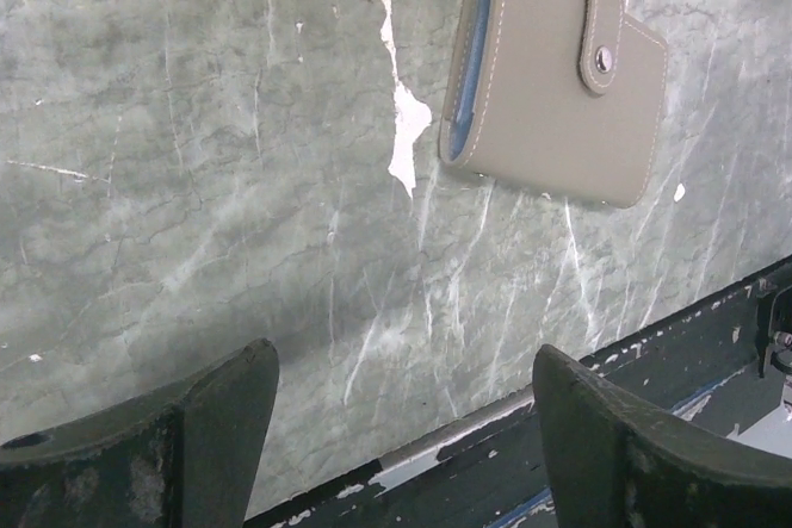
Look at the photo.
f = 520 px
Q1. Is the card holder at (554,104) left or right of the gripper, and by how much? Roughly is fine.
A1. right 0.05 m

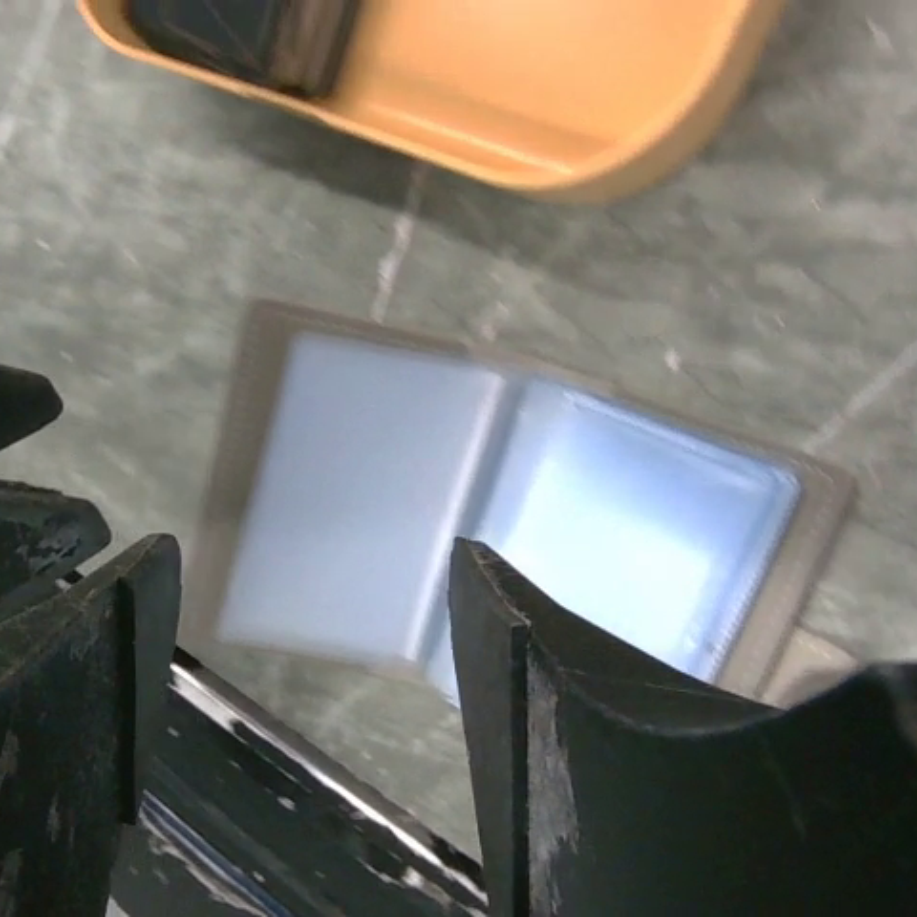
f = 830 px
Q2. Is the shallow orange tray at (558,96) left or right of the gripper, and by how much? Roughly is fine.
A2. right 0.06 m

